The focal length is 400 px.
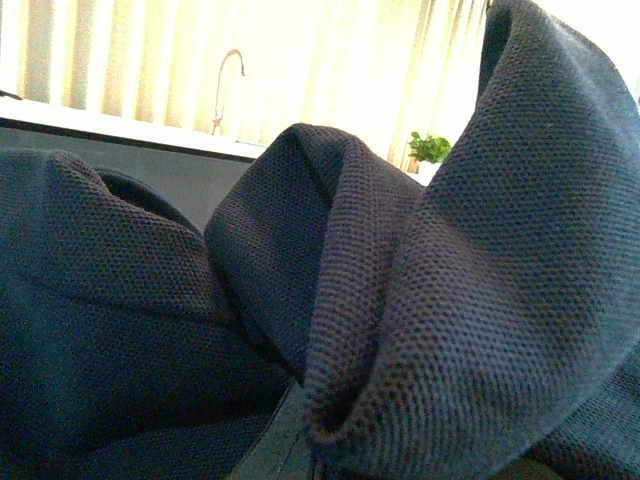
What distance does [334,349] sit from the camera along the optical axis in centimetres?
6.1

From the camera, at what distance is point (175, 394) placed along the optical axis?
0.079m

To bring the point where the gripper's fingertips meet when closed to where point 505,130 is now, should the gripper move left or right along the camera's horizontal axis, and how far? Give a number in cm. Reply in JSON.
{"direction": "right", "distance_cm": 2.2}

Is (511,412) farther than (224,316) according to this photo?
No

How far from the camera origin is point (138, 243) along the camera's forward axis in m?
0.076

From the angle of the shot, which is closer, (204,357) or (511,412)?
(511,412)

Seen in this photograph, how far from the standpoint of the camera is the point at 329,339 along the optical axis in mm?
61

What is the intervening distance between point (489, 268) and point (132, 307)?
0.063 m

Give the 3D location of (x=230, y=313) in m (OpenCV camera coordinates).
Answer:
(-0.018, 0.014, 0.079)

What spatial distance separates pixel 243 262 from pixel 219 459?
0.040 m

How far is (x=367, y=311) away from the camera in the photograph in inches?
2.43

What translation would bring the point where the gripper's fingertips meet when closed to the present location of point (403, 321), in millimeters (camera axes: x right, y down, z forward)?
(4, -11, -43)

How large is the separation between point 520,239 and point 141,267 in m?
0.067

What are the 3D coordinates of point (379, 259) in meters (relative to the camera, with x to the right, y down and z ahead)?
(0.010, 0.002, 0.064)

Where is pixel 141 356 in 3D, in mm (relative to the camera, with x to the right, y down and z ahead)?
(-35, 22, 76)

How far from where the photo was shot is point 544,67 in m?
0.067

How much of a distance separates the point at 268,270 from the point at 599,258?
0.180 ft

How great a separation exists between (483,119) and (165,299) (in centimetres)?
6.5

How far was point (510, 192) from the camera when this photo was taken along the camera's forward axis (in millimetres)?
63

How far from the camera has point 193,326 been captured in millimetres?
76

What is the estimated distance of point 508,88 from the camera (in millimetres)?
66

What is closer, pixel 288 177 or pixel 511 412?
pixel 511 412

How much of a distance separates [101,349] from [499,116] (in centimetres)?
8.3

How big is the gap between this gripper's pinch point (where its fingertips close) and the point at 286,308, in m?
0.032
